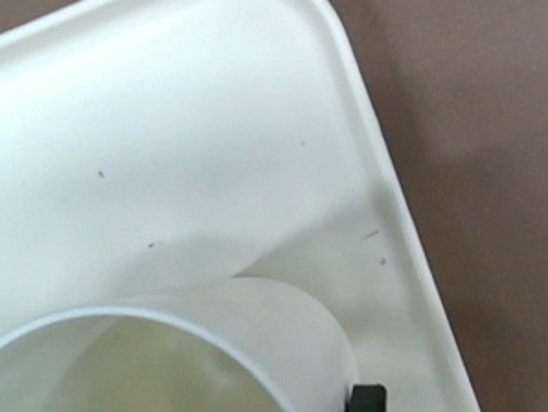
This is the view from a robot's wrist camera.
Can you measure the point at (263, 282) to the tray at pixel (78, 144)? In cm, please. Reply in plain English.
About 6.7 cm.
